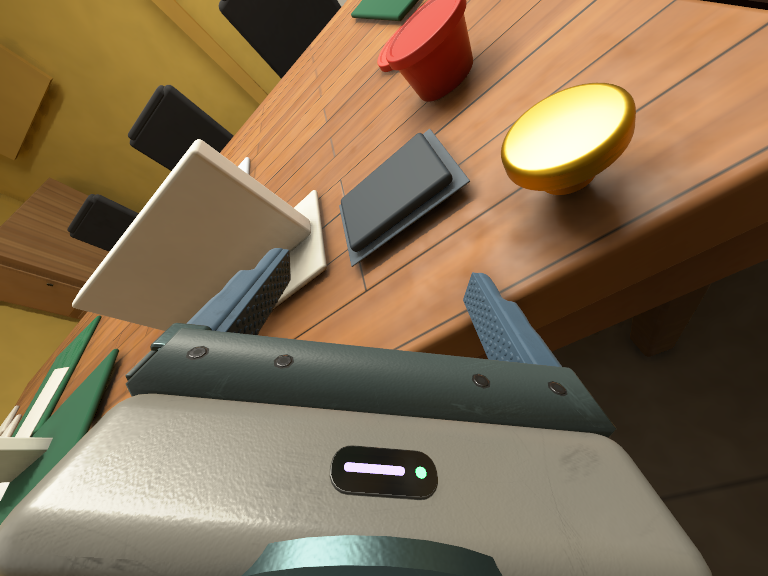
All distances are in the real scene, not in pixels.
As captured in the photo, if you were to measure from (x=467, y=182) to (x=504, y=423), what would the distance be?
17.8 centimetres

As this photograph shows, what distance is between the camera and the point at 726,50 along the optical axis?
0.478 ft

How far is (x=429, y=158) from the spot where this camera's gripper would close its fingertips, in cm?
11.9

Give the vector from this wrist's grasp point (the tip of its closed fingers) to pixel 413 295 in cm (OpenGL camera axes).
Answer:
(2.4, -1.3, -3.9)

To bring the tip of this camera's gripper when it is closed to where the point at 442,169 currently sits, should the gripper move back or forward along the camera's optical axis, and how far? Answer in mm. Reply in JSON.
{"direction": "forward", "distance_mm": 44}

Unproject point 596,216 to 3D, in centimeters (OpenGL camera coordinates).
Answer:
(11.5, 3.9, -15.0)

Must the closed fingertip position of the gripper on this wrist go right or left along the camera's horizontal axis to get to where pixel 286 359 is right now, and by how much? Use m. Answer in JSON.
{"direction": "left", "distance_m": 0.022}

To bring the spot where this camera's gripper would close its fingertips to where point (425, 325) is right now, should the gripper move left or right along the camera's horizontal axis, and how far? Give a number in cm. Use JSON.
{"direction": "right", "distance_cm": 3.0}

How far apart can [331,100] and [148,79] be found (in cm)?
328.5

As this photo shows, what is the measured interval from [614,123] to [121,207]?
8.188 feet

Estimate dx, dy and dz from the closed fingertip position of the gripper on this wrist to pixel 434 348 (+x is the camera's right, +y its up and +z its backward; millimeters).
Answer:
(35, -47, -19)

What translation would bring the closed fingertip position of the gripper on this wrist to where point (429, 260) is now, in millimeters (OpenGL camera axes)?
(36, 13, -44)

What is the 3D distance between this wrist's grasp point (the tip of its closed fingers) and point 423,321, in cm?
4.8

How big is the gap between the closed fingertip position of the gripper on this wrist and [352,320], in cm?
7.8

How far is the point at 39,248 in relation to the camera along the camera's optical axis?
241.0 centimetres

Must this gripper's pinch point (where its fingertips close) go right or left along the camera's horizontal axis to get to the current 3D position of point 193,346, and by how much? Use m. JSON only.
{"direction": "left", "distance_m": 0.045}

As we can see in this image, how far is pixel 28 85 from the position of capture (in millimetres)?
2321

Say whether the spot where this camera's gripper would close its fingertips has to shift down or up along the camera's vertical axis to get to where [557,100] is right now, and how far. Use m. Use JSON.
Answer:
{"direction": "up", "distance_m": 0.089}

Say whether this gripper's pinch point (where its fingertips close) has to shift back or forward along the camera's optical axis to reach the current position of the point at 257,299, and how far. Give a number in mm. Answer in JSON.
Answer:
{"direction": "back", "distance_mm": 48}

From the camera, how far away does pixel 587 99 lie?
0.433 feet
